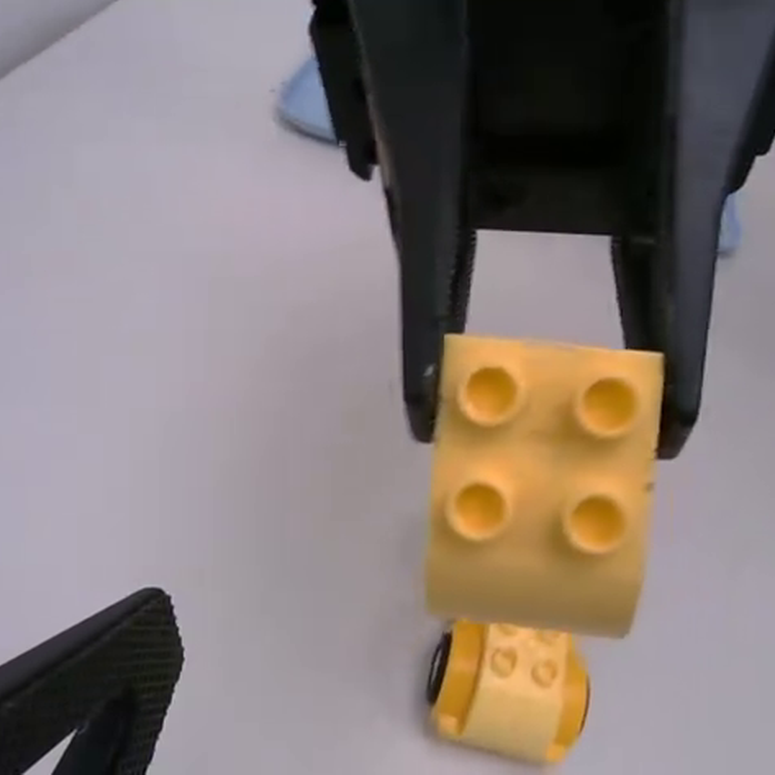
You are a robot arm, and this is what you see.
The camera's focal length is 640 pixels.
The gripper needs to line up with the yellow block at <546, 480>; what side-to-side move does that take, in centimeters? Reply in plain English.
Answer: The arm's lateral step to align the jaws with the yellow block at <546, 480> is 0.8 cm to the right.
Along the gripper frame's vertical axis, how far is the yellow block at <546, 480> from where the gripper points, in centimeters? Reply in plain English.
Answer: In the gripper's frame, the yellow block at <546, 480>'s up/down displacement from the approach line is 2.2 cm up.
